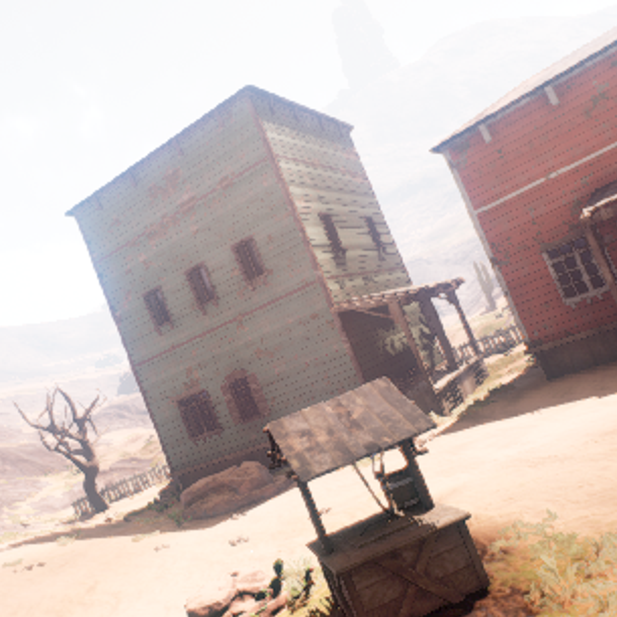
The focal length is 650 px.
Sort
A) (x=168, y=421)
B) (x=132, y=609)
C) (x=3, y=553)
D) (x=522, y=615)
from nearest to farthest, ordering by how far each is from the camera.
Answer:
(x=522, y=615) < (x=132, y=609) < (x=3, y=553) < (x=168, y=421)

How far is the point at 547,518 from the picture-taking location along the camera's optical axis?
26.0 feet

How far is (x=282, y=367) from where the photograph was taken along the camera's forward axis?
786 inches

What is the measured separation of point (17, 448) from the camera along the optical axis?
45.9m

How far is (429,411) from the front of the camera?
18143mm

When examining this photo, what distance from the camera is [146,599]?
10.6 meters

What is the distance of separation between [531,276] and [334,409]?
1227 centimetres

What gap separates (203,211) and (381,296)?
6.45 metres

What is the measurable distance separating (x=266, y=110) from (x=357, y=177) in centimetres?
618

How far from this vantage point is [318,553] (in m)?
7.22

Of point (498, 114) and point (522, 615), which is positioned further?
point (498, 114)

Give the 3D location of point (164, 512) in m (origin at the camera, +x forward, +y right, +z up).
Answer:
(20.63, -4.80, -6.73)

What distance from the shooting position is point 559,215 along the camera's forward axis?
686 inches

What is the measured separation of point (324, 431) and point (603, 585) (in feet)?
9.31

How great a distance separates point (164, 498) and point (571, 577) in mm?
20839

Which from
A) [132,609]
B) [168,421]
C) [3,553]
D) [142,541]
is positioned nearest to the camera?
[132,609]

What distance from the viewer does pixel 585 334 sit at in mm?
17383

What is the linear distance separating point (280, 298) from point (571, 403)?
8830mm

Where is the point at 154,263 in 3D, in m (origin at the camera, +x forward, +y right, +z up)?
(21.64, -5.32, 1.49)

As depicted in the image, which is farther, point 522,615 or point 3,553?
point 3,553

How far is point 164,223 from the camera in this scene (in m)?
21.3

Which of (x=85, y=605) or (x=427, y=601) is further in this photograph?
(x=85, y=605)

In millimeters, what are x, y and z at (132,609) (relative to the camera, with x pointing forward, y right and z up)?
(10325, -2963, -5024)
